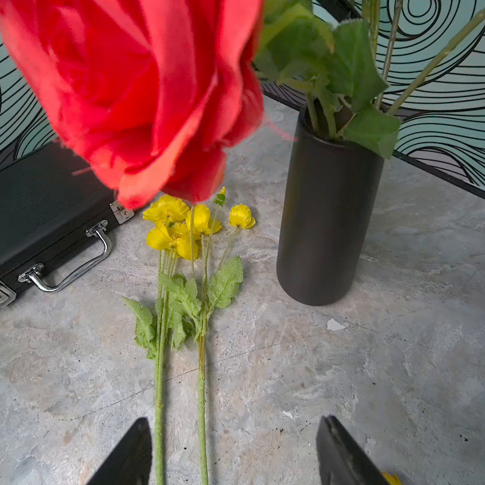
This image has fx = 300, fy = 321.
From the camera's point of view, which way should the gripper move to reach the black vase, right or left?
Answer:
right
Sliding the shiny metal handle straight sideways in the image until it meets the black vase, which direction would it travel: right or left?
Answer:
right
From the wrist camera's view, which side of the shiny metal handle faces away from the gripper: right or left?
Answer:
left
